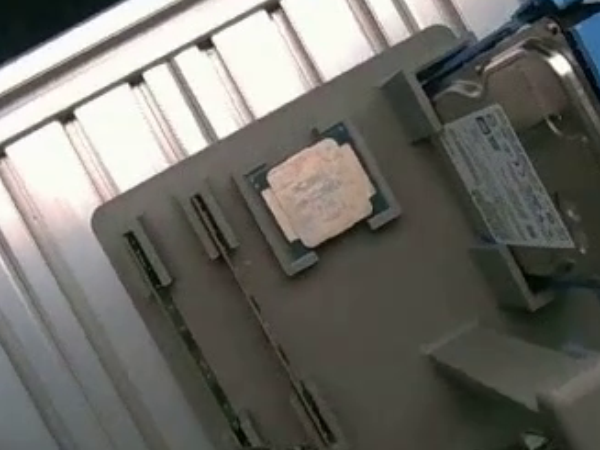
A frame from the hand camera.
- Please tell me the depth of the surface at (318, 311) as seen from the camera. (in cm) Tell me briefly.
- The camera is 36.4 cm from the surface at (318, 311).
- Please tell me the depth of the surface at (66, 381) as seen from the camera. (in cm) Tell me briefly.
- The camera is 35.6 cm from the surface at (66, 381).
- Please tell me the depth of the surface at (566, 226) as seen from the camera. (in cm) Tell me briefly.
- The camera is 27.9 cm from the surface at (566, 226).
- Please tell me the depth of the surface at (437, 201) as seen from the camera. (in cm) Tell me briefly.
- The camera is 37.4 cm from the surface at (437, 201).
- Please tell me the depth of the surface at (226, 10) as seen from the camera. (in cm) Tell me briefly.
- The camera is 37.0 cm from the surface at (226, 10).
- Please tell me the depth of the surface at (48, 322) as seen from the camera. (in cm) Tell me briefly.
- The camera is 35.6 cm from the surface at (48, 322).
